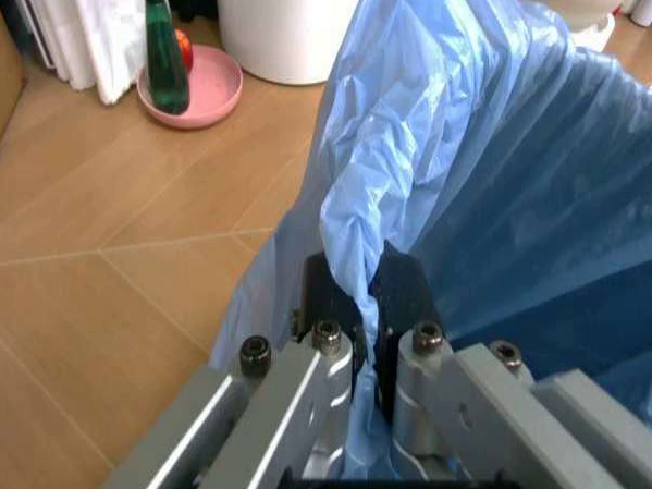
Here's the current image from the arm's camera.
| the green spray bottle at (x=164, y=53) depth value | 0.655 m |
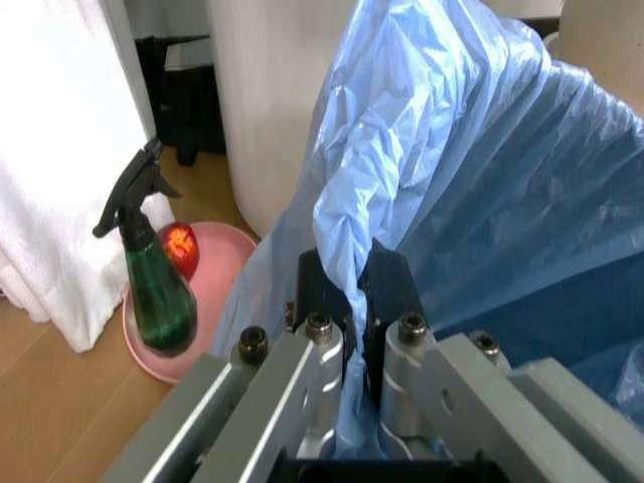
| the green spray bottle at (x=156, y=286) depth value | 0.400 m |
